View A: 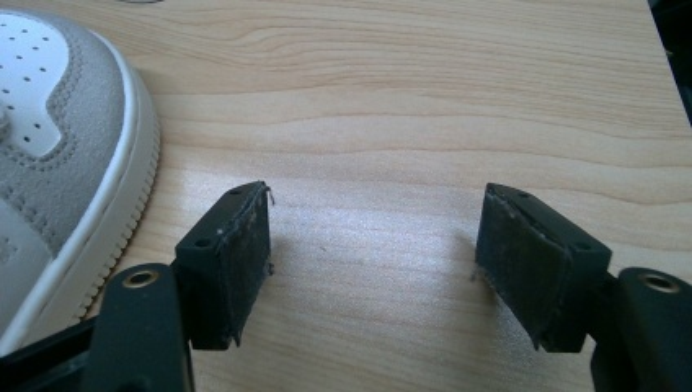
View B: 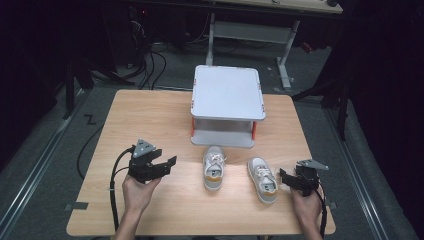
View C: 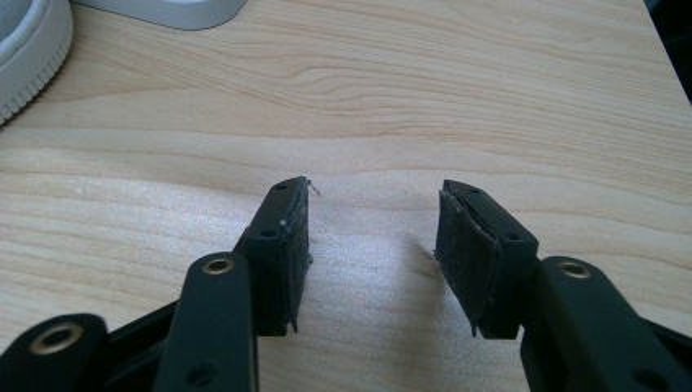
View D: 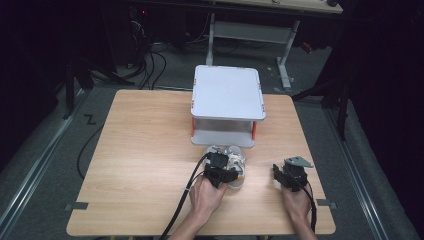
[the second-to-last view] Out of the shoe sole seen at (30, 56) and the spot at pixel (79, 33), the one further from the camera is the spot at pixel (79, 33).
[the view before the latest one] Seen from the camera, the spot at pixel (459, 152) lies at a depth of 0.135 metres.
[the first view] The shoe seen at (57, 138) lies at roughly 0.090 metres from the camera.
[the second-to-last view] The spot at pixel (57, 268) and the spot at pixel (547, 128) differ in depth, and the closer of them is the spot at pixel (57, 268).
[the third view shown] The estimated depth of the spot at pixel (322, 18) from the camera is 0.168 metres.
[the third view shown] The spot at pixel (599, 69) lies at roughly 0.170 metres from the camera.
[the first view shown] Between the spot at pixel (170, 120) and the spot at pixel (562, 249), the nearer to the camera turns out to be the spot at pixel (562, 249).
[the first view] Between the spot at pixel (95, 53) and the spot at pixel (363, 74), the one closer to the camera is the spot at pixel (95, 53).
